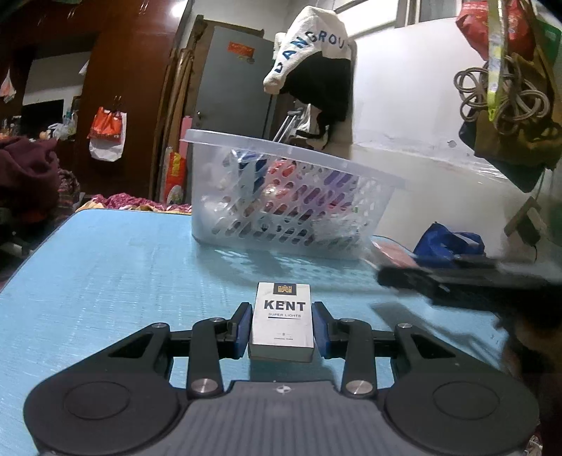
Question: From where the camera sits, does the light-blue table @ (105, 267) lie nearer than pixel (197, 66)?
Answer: Yes

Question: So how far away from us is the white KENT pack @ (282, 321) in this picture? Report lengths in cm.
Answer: 13.0

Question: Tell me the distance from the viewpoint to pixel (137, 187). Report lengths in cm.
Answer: 204.0

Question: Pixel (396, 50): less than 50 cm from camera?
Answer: No

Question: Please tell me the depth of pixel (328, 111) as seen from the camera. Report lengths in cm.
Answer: 122.5

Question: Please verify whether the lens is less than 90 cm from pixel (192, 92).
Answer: No

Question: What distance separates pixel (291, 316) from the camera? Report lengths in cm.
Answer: 13.3

